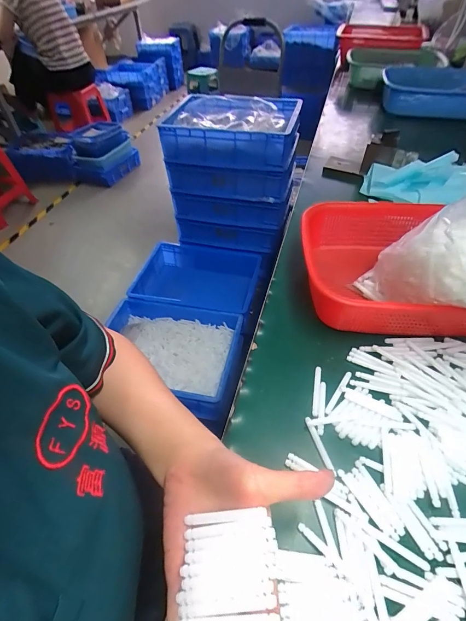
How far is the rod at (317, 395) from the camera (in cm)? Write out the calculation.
Edges: (318, 366), (314, 417)
Actual size ≈ 5.6 cm
Size in pixels = √((318 - 314)² + (417 - 366)²) = 51 px
Focal length ≈ 330 px
Distance = focal length · actual size / size in pixels = 330 · 5.6 / 51 = 36.2 cm
